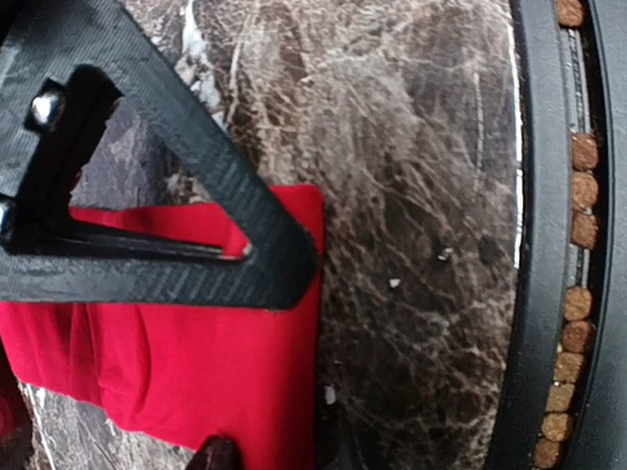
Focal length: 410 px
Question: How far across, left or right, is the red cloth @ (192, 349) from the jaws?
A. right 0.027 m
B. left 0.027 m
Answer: B

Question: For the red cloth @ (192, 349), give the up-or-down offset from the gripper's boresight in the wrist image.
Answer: up 0.005 m

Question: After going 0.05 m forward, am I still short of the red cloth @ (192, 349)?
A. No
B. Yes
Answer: A

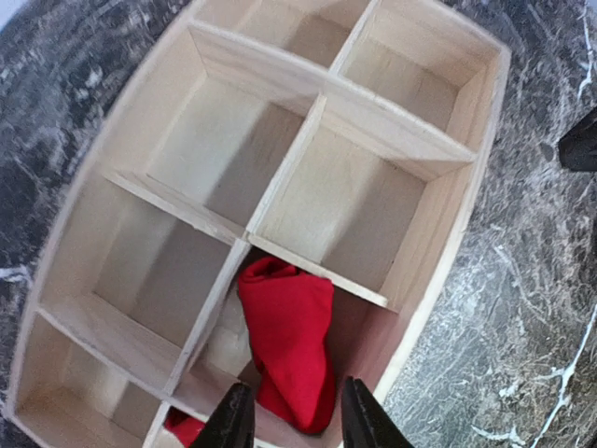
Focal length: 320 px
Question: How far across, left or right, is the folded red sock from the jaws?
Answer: left 0.003 m

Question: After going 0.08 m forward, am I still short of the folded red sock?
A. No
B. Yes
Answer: A

